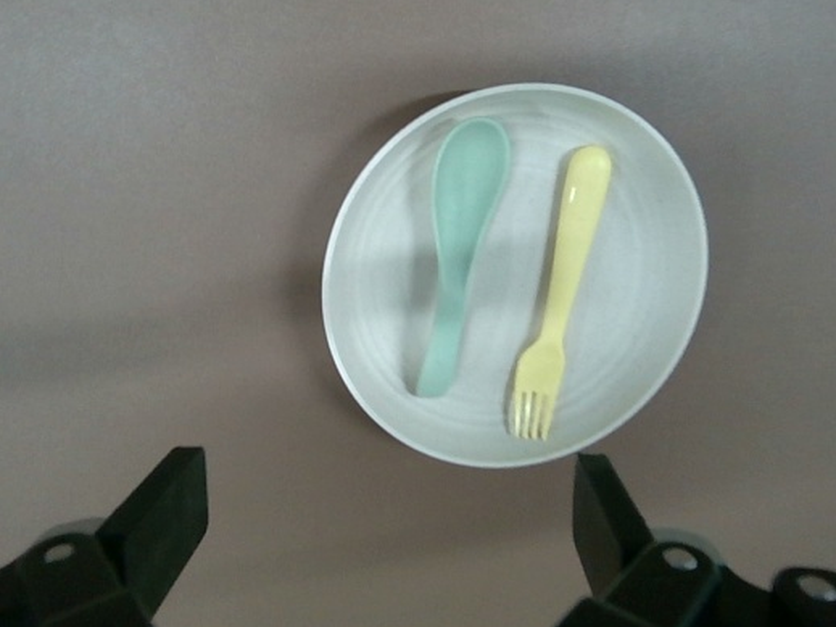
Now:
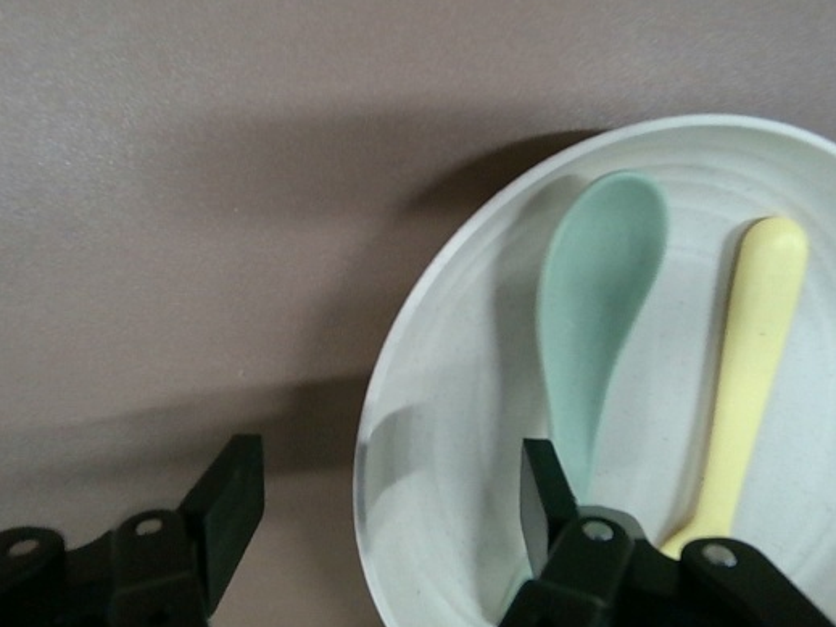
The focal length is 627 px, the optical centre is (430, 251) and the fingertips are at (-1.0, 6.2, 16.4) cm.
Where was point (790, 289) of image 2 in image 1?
[598, 192]
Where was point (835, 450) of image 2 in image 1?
[638, 298]
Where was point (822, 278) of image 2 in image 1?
[625, 185]
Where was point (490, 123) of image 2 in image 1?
[406, 85]
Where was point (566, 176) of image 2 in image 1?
[447, 120]
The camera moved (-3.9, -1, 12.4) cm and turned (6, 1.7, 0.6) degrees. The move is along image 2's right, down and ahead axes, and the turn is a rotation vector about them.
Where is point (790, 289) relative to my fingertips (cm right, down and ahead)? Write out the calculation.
Same point in image 1: (598, 192)
Lens distortion: small
Without the rotation = (598, 192) rotated by (-6, -1.7, -0.6) degrees = (577, 256)
Shift in x = 577 - 790 = -213 px
Pixels from centre = 577 - 430 = 147 px
Depth = (focal length · move right - pixels from centre · move ahead) / shift = (627 · (-3.9) - 147 · 12.4) / (-213) = (-2445.3 - 1822.8) / (-213) = -4268.1 / (-213) = 20.0 cm
Right of the camera = (x - centre x) · depth / focal length = (790 - 430) · 20.0 / 627 = 11.5 cm
Down from the camera = (y - centre y) · depth / focal length = (289 - 251) · 20.0 / 627 = 1.2 cm
From the fingertips = (right, down, depth) - fingertips = (11.5, 1.2, 20.0) - (-1.0, 6.2, 16.4) = (12.5, -5.0, 3.6) cm
Between the fingers? no
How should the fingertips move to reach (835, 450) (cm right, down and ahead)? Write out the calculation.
Same point in image 1: (638, 298)
Lens distortion: small
Without the rotation = (638, 298) rotated by (-6, -1.7, -0.6) degrees = (621, 362)
Shift in x = 621 - 835 = -214 px
Pixels from centre = 621 - 430 = 191 px
Depth = (focal length · move right - pixels from centre · move ahead) / shift = (627 · (-3.9) - 191 · 12.4) / (-214) = (-2445.3 - 2368.4) / (-214) = -4813.7 / (-214) = 22.5 cm
Right of the camera ≈ 14.7 cm
Down from the camera ≈ 7.2 cm
From the fingertips = (right, down, depth) - fingertips = (14.7, 7.2, 22.5) - (-1.0, 6.2, 16.4) = (15.7, 1.0, 6.1) cm
Between the fingers? no
